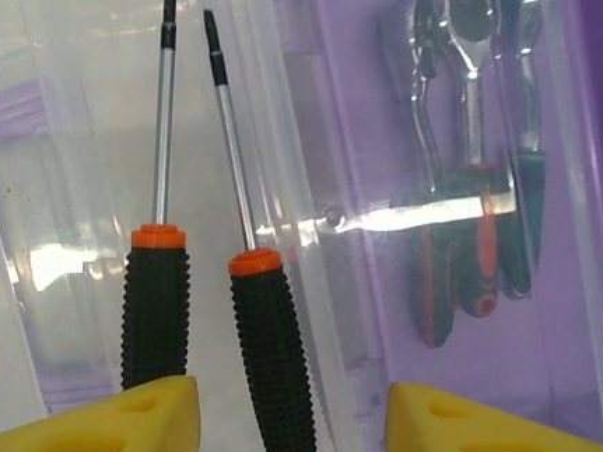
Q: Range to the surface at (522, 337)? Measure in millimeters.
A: around 262 mm
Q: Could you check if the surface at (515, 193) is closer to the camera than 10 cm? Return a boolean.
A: false
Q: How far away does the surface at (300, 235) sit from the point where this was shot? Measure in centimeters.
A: around 23.6 cm
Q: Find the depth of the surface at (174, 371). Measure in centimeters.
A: around 10.9 cm
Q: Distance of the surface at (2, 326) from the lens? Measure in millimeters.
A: around 214 mm
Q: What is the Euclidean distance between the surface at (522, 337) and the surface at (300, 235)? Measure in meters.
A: around 0.118 m
